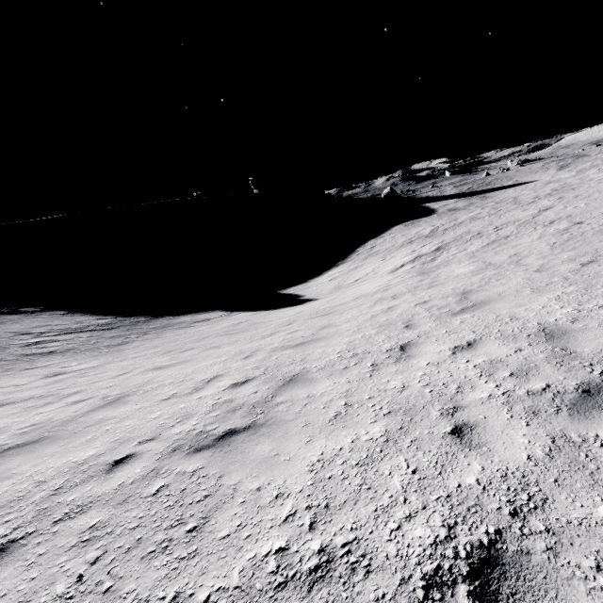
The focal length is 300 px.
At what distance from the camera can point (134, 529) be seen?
273 centimetres

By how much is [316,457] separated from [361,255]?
1183 inches

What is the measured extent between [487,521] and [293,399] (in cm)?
307

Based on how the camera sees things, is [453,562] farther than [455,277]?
No

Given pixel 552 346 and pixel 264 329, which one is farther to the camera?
pixel 264 329

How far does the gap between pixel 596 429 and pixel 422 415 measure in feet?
4.65

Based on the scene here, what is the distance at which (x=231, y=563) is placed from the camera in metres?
2.21

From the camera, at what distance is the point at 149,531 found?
267cm

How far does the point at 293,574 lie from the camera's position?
2.00m

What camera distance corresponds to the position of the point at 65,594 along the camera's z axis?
2.25 m

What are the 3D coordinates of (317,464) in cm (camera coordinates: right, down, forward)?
(16, 164, 305)

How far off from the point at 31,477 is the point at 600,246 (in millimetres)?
14013

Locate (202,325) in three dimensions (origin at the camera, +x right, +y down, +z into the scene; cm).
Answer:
(-611, 148, 1855)

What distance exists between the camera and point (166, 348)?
12.7 meters

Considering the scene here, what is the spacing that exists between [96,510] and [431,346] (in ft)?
16.8

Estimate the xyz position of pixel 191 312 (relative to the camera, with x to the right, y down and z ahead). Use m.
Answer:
(-8.90, 0.88, 24.45)

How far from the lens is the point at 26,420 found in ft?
20.7

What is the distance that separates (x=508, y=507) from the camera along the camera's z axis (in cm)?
206

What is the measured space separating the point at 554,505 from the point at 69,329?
1041 inches

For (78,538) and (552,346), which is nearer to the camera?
(78,538)

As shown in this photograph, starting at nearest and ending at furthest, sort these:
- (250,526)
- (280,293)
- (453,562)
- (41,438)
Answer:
(453,562)
(250,526)
(41,438)
(280,293)

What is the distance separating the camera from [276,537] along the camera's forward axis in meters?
2.33

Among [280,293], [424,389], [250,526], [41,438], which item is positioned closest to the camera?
[250,526]
